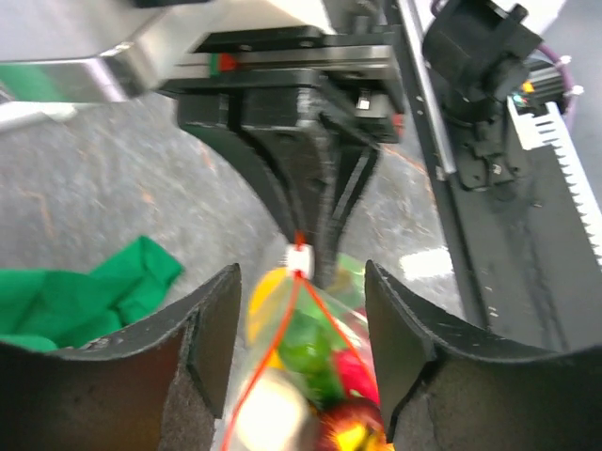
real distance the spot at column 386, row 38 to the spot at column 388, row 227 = 32.6 centimetres
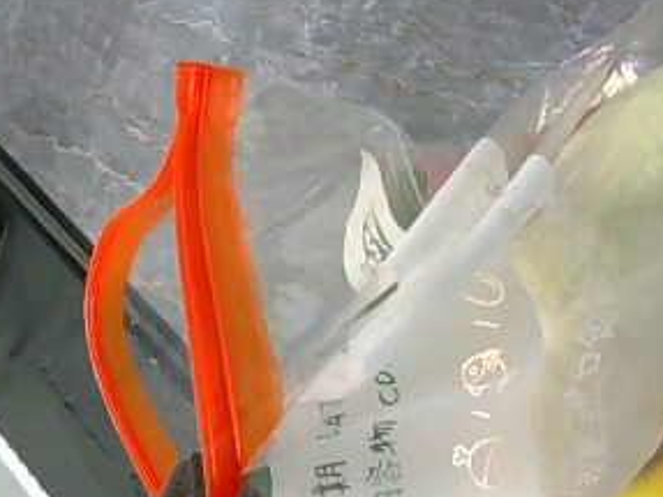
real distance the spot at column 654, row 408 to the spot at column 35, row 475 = 38.6 centimetres
